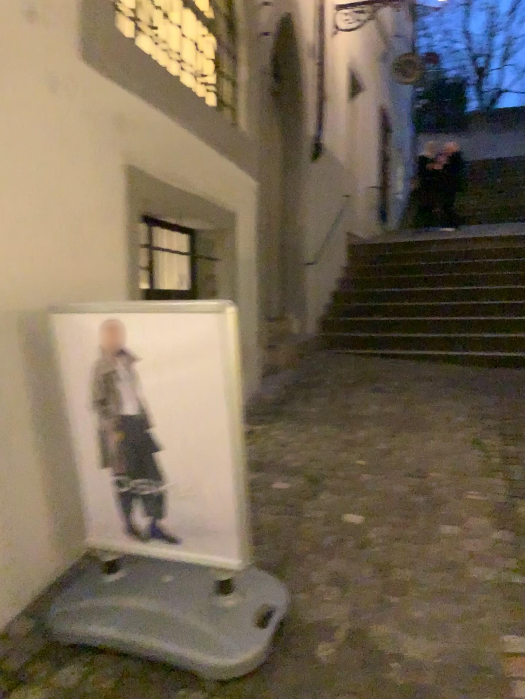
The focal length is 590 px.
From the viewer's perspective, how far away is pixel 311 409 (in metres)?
4.41

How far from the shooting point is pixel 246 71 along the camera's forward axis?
460 cm

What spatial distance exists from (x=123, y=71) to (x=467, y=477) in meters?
2.67

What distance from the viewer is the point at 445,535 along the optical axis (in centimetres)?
255

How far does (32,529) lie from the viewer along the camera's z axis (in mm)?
2131

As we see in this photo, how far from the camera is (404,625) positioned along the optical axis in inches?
77.5

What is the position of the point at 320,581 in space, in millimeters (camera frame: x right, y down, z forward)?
(223, 914, 2230)

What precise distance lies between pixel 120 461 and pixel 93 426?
0.54 feet

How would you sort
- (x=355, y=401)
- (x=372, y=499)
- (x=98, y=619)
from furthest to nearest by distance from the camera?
(x=355, y=401) → (x=372, y=499) → (x=98, y=619)

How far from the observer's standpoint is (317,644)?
1.89 m

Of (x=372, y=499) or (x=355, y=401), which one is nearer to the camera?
(x=372, y=499)

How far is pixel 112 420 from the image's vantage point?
1979mm

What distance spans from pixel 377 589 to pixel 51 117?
2.15 m

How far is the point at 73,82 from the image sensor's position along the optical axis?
91.8 inches

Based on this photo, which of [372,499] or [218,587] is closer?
[218,587]

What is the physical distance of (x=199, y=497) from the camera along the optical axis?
1931mm

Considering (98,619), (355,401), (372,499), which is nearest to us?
(98,619)

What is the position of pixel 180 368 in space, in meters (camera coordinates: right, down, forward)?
(-0.25, 0.08, 1.84)

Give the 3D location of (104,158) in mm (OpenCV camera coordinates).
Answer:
(-689, -804, 2561)

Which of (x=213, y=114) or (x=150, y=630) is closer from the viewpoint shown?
(x=150, y=630)

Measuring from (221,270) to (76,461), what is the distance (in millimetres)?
2300

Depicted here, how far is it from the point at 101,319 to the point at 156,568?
0.89 metres

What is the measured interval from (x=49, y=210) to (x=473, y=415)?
10.4ft
